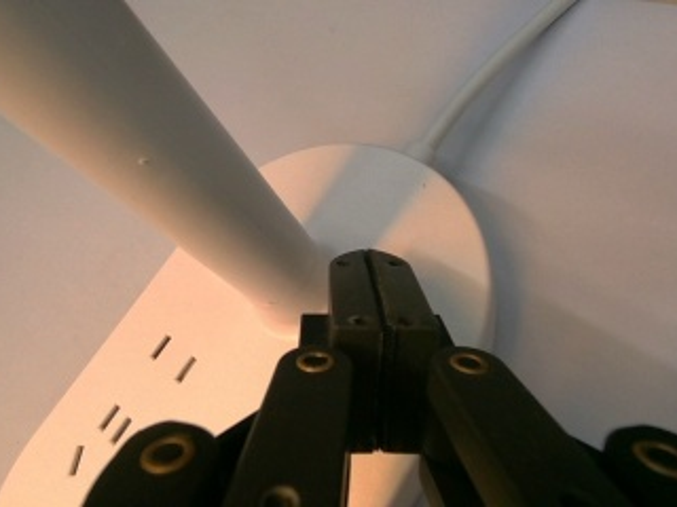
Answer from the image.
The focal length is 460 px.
i need the depth for the spot at pixel (443, 87)
Answer in metres.
Answer:
0.178 m.
i need the depth for the spot at pixel (288, 64)
Answer in metres.
Answer:
0.216 m.
i need the depth for the spot at pixel (559, 163)
Answer in metres.
Answer:
0.150 m.
i need the depth for the lamp post seen at (136, 148)
Answer in metres.
Answer:
0.063 m.
i need the depth for the spot at pixel (523, 98)
Answer in metres.
Answer:
0.164 m.
i need the depth for the spot at pixel (436, 453)
Answer in metres.
Answer:
0.068 m.
Estimate depth: the spot at pixel (487, 155). Answer in metres.
Answer:
0.160 m.
How far back from the lens is the spot at pixel (170, 358)? Answer in metres.
Answer:
0.129 m.
